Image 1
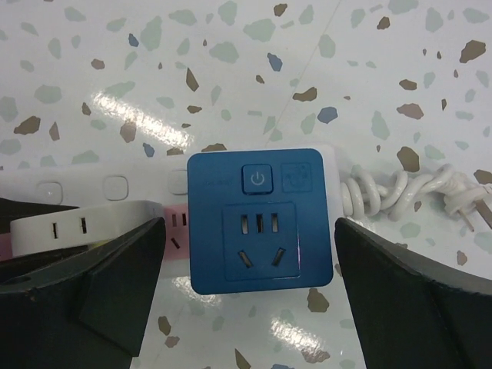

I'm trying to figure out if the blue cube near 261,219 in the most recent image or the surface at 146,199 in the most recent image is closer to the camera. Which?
The blue cube near 261,219 in the most recent image is in front.

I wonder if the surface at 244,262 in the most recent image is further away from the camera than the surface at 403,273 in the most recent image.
Yes

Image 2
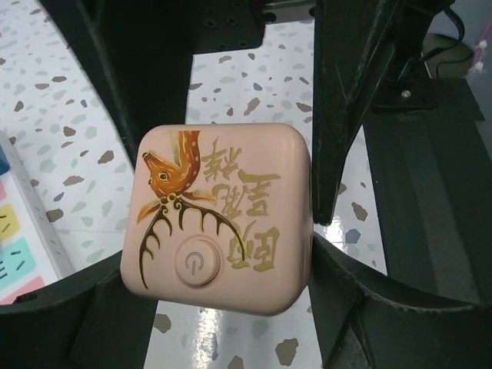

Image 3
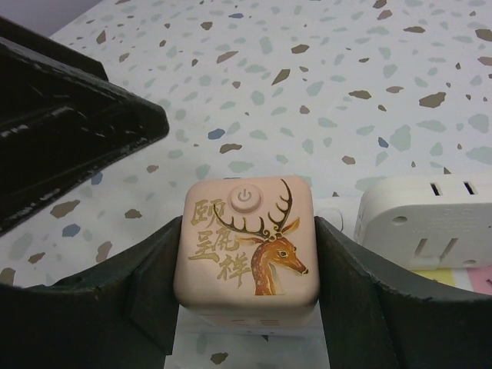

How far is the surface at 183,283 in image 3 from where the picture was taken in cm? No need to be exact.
Around 12 cm.

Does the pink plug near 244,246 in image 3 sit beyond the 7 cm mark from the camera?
Yes

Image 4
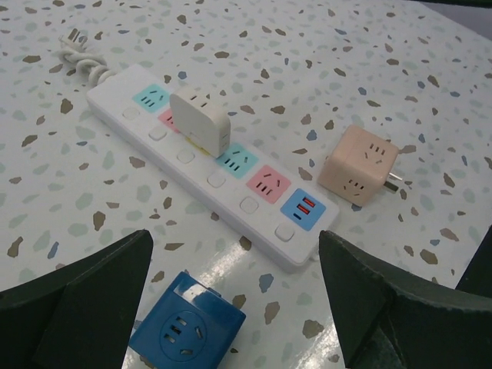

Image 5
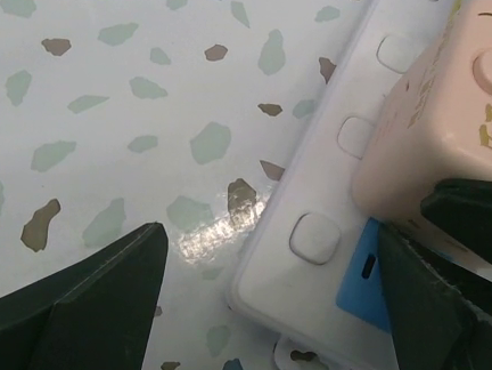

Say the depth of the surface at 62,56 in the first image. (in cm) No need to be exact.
22 cm or so.

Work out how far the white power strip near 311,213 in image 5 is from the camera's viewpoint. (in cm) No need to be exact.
About 15 cm from the camera.

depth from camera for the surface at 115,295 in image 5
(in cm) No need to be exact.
11 cm or so.

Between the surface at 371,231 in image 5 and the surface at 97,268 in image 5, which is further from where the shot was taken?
That's the surface at 371,231 in image 5.

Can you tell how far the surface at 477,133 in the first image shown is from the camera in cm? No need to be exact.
23 cm or so.

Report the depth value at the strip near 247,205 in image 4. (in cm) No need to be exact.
Roughly 28 cm.

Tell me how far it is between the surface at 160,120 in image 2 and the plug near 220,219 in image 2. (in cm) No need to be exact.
My estimate is 6 cm.

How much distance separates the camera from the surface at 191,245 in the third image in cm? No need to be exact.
It's about 13 cm away.

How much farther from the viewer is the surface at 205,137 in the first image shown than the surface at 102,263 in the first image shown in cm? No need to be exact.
I'd say 13 cm.

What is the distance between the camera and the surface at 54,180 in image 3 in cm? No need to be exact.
10 cm or so.

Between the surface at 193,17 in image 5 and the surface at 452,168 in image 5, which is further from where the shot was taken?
I'd go with the surface at 193,17 in image 5.

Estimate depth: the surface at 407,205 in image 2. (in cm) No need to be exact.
The depth is 27 cm.

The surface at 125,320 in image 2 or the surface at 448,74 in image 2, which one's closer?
The surface at 125,320 in image 2 is closest.

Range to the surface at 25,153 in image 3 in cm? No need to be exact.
Around 9 cm.

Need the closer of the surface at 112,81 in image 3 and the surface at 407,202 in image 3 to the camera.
The surface at 407,202 in image 3, I think.

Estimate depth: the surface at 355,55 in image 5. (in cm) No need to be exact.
Looks like 18 cm.

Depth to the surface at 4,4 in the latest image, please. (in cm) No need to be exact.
Maybe 19 cm.

